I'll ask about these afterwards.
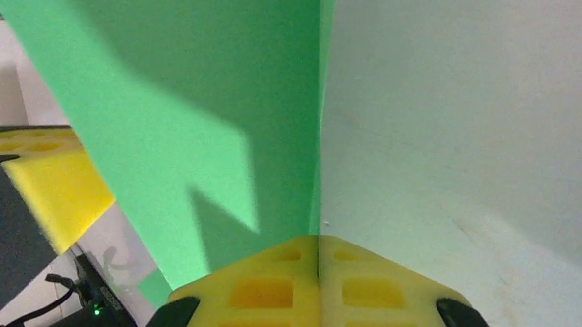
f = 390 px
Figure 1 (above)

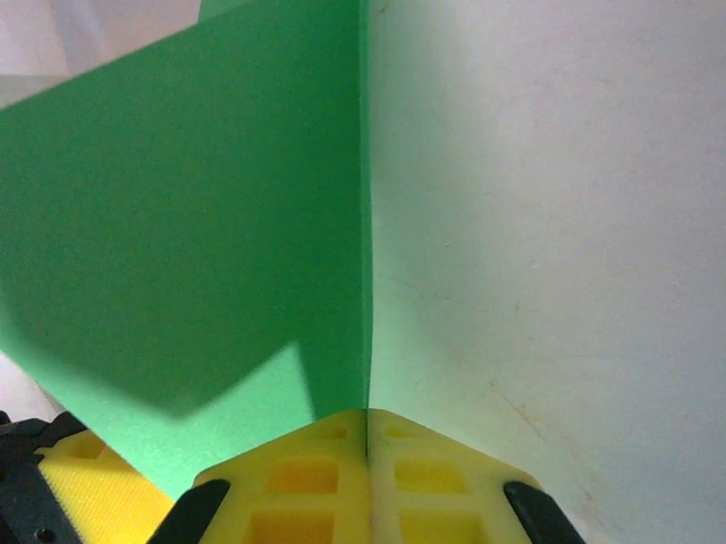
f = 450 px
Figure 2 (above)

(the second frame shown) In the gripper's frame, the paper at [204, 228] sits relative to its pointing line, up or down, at 3.9 cm up.
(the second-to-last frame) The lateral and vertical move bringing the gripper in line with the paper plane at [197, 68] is 3.1 cm left and 3.9 cm up.
